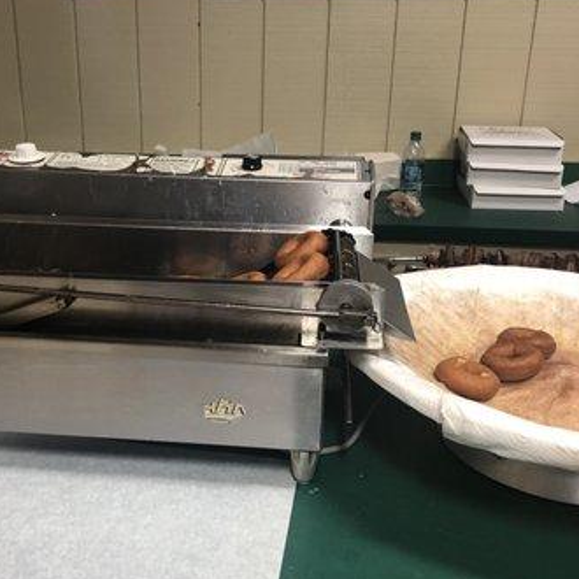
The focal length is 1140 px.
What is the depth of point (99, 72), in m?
3.43
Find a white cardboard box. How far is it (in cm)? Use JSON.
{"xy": [511, 144], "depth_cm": 302.5}
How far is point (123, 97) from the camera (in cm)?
344.8
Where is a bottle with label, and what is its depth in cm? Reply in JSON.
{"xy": [413, 167], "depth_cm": 323.4}
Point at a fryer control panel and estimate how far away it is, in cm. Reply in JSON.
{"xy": [167, 164], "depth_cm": 228.7}
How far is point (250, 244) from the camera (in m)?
2.16
